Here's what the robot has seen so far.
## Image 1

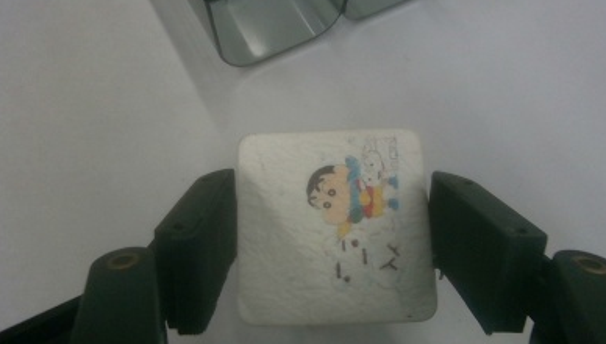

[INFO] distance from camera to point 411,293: 86 millimetres
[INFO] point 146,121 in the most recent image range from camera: 148 millimetres
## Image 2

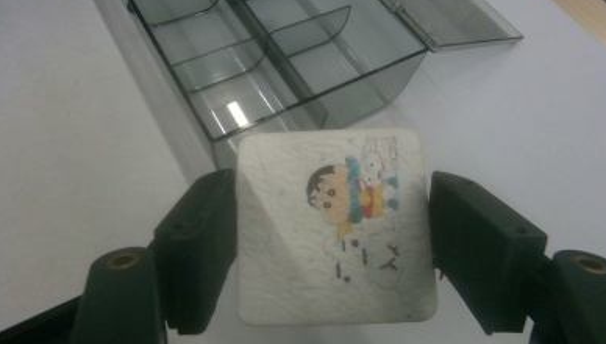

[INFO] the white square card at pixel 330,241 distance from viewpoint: 88 millimetres
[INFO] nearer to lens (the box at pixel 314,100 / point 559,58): the box at pixel 314,100
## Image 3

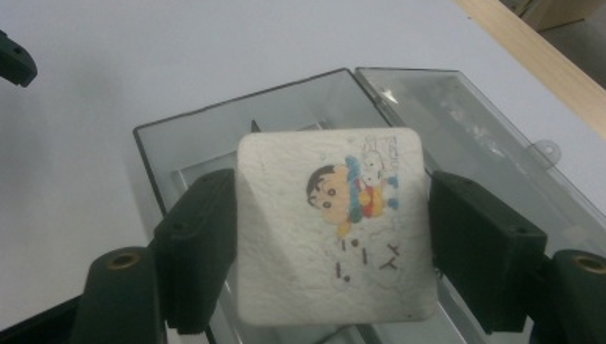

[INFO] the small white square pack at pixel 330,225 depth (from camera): 89 millimetres
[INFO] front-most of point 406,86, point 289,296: point 289,296
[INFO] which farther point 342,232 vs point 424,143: point 424,143
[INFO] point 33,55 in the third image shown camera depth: 233 millimetres
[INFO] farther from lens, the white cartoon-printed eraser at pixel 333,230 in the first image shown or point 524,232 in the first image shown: the white cartoon-printed eraser at pixel 333,230 in the first image shown
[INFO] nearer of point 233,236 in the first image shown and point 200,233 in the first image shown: point 200,233 in the first image shown
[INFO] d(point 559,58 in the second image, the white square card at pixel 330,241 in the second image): 273 millimetres
